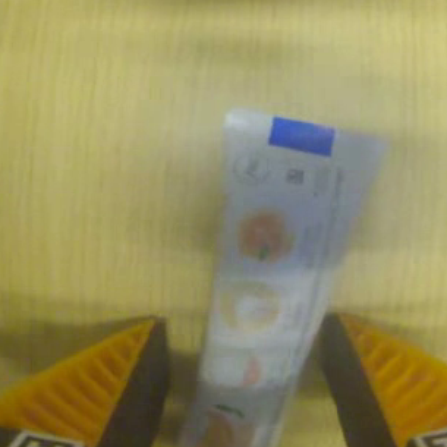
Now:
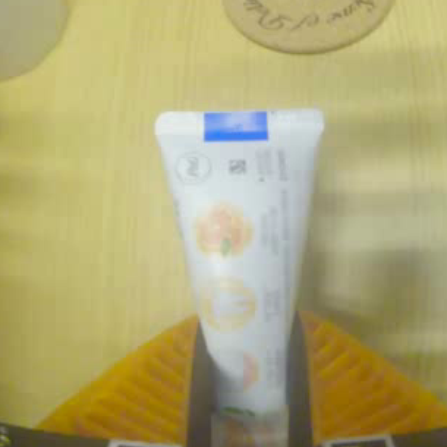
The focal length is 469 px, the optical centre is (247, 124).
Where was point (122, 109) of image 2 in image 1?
[22, 8]
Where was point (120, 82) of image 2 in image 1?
out of view
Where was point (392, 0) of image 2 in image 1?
out of view
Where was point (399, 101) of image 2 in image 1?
[391, 23]
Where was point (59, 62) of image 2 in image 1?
out of view
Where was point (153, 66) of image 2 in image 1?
out of view
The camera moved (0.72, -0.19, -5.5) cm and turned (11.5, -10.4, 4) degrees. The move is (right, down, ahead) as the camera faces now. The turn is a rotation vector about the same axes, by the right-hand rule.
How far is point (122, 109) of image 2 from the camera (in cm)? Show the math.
Same point in image 1: (22, 8)
Lens distortion: too large to triangulate
Estimated depth ≈ 23.0 cm
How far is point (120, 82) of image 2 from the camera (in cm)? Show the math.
Same point in image 1: out of view, so can't triangulate
Estimated depth ≈ 23.6 cm
